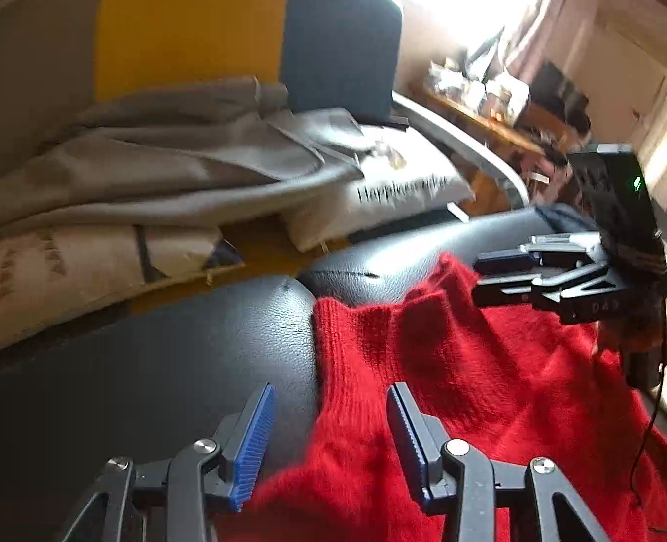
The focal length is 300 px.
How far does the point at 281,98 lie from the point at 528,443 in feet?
2.172

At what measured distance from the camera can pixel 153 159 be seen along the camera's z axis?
1.155ft

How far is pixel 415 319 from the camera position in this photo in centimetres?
17.9

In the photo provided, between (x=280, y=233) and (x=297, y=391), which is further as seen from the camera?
(x=280, y=233)

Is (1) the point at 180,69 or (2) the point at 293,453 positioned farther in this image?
(1) the point at 180,69

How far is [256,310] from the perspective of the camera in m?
0.178

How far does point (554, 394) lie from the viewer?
15.7cm

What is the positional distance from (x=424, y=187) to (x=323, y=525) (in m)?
0.625

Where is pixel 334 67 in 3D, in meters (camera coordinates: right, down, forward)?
(0.005, -0.496, 0.617)

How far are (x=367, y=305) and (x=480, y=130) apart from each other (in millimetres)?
1075

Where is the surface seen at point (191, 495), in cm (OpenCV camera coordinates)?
(-3.3, 5.1, 5.0)

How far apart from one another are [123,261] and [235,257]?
158 mm

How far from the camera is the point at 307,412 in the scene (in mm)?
144

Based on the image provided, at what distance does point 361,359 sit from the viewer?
0.549 ft

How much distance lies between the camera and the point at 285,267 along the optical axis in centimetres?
45.3

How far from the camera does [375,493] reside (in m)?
0.108

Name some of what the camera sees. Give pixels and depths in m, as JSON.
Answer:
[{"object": "red knitted sweater", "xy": [460, 407], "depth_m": 0.149}, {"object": "cluttered wooden table", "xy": [484, 111], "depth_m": 1.003}, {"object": "black leather seat", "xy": [139, 358], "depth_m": 0.138}]

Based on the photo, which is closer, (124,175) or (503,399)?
(503,399)
